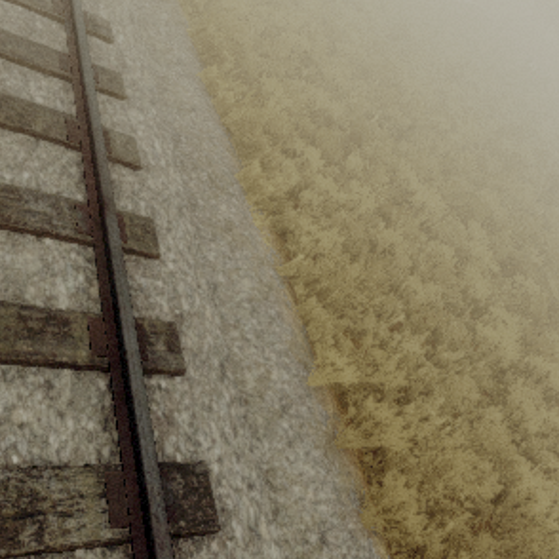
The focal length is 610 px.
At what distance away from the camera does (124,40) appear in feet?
23.1

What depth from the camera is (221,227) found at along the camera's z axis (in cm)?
599

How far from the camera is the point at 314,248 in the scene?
7.23 metres

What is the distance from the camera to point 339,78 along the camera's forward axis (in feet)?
37.2

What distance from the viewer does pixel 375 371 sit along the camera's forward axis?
638 cm

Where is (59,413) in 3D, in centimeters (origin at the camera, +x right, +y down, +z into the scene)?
(-127, 77, 362)

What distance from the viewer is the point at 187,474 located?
12.4 ft

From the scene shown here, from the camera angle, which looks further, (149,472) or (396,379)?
(396,379)

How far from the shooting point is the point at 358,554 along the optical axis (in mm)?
4410

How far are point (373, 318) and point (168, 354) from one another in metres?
3.15

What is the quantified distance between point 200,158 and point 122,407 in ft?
11.5

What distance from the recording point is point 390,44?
54.5 feet

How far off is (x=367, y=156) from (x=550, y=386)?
4436 mm

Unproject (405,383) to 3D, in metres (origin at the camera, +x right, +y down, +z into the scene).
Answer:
(1.21, 0.97, 5.81)

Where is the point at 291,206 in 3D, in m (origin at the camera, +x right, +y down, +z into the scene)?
(0.18, -1.01, 8.23)

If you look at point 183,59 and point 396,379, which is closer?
point 396,379

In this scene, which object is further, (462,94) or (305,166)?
(462,94)

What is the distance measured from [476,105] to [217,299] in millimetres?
15222

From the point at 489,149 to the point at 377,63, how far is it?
3.98 meters

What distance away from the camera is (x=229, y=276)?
18.3 feet

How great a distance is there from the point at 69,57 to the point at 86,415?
153 inches

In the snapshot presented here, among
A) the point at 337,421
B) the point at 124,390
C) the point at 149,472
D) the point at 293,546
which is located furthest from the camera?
the point at 337,421

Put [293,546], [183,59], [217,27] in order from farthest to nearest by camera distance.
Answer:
[217,27], [183,59], [293,546]
